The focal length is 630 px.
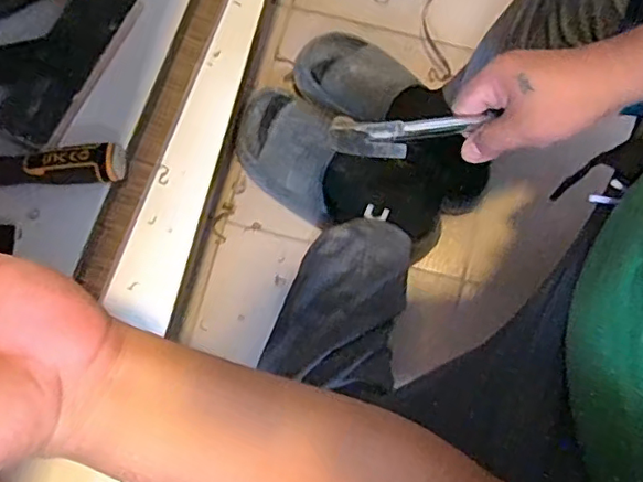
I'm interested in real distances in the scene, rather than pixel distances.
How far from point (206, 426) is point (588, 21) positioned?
51.1cm

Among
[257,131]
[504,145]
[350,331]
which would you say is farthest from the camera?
[257,131]

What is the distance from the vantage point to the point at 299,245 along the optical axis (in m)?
0.797

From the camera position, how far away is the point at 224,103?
0.693 m

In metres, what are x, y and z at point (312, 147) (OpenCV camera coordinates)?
(-0.009, -0.109, 0.727)

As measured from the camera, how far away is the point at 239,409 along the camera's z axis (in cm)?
31.3

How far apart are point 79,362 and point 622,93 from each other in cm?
36.2

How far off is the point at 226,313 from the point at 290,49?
1.181 feet

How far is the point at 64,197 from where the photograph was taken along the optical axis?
2.066ft

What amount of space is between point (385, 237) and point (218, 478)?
0.390 meters

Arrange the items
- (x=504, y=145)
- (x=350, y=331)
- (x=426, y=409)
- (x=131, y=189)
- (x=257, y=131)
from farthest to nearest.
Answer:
1. (x=257, y=131)
2. (x=131, y=189)
3. (x=350, y=331)
4. (x=426, y=409)
5. (x=504, y=145)

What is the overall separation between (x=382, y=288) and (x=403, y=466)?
0.302m

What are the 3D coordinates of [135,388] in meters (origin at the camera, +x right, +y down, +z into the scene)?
(-0.084, 0.066, 0.298)

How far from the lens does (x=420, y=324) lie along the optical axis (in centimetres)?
78.2

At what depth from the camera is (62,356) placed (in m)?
0.286

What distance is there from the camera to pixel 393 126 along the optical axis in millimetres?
428

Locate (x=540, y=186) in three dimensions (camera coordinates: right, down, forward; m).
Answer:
(0.276, -0.068, 0.769)

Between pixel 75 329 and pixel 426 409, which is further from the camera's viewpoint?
pixel 426 409

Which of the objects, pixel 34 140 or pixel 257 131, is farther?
pixel 257 131

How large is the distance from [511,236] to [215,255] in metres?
0.375

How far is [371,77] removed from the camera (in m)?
0.739

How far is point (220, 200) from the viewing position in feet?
2.659

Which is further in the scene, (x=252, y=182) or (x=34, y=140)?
(x=252, y=182)
